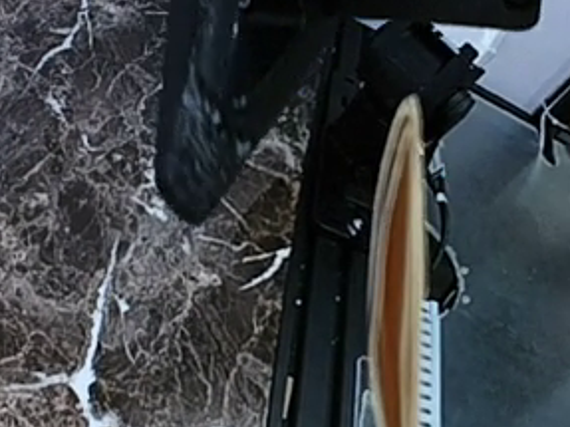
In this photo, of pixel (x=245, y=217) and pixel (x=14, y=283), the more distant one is pixel (x=245, y=217).
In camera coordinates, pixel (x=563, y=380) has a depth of 53cm.
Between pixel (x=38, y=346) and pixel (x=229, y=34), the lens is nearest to pixel (x=229, y=34).
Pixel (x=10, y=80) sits 46cm from the camera.
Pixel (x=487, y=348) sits 52cm from the camera.
